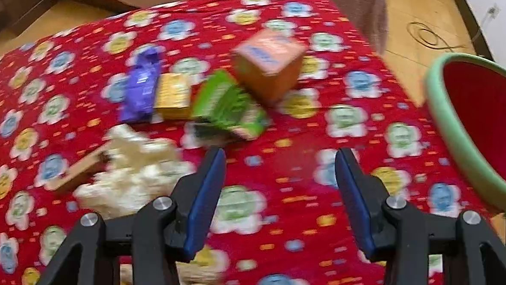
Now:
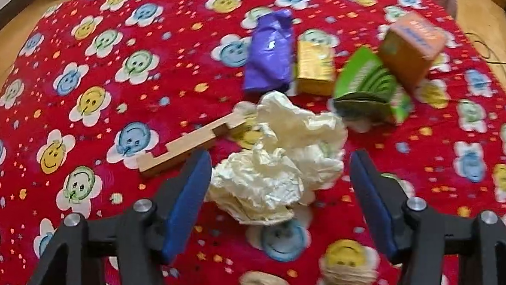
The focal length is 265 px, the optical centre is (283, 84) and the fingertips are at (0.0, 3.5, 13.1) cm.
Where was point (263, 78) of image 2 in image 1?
[130, 111]
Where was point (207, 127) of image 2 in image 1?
[91, 154]
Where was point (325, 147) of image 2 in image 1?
[159, 166]
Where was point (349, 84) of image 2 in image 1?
[204, 107]
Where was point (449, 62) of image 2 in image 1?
[327, 68]
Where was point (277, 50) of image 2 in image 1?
[142, 85]
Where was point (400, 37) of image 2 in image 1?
[245, 57]
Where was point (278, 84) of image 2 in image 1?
[140, 115]
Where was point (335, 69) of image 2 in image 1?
[192, 95]
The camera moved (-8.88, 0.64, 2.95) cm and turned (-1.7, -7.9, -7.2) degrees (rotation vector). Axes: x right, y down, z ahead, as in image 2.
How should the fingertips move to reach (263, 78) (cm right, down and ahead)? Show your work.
Match in image 1: (130, 111)
Lens distortion: too large to triangulate
Depth by eye ≈ 18.5 cm
Right of the camera = (x - centre x) * depth / focal length = (263 - 283) * 18.5 / 265 = -1.4 cm
Down from the camera = (y - centre y) * depth / focal length = (78 - 84) * 18.5 / 265 = -0.4 cm
From the fingertips = (right, down, depth) - fingertips = (-1.4, -0.4, 18.5) - (0.0, 3.5, 13.1) = (-1.4, -3.9, 5.4) cm
Would the fingertips close on that exact spot? no
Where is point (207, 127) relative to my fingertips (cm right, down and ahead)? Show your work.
Match in image 1: (91, 154)
Lens distortion: too large to triangulate
Depth by eye ≈ 16.2 cm
Right of the camera ≈ -4.8 cm
Down from the camera ≈ 2.7 cm
From the fingertips = (right, down, depth) - fingertips = (-4.8, 2.7, 16.2) - (0.0, 3.5, 13.1) = (-4.8, -0.8, 3.1) cm
Would the fingertips close on that exact spot? no
